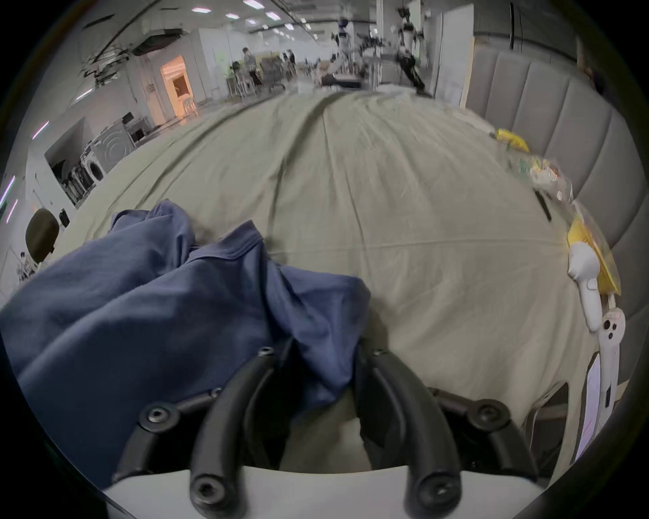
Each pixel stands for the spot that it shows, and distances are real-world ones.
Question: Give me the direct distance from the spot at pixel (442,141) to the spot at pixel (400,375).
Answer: about 0.361 m

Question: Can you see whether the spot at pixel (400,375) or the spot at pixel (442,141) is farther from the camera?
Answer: the spot at pixel (442,141)

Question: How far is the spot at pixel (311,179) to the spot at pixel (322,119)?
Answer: about 0.214 m

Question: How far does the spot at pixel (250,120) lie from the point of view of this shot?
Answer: about 0.351 m

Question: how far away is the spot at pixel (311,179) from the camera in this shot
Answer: about 0.191 m

